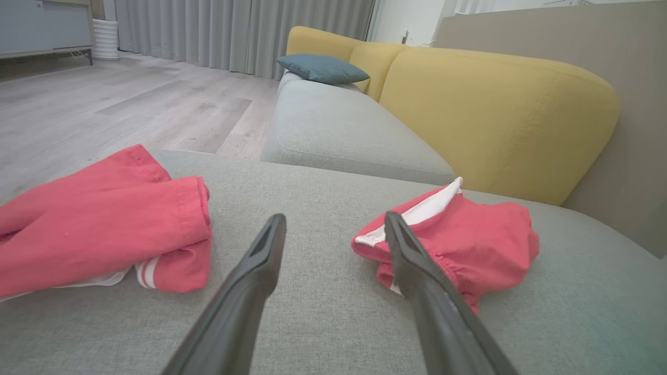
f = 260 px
The z-distance from the camera to the teal pillow @ (323,69) is five feet.
The teal pillow @ (323,69) lies at a distance from the surface at (437,198) of about five feet.
In this photo, of the surface at (349,190) and the yellow backrest @ (495,114), the one closer to the camera is the surface at (349,190).
In the real scene, the yellow backrest @ (495,114) and the surface at (349,190) are separated by two feet, point to point.
In terms of distance to the camera, between the surface at (468,263) and the surface at (437,198) the larger belongs to the surface at (437,198).
The surface at (238,41) is at a depth of ten feet.
Compared with the surface at (91,102), the surface at (123,69) is farther from the lens by three feet.
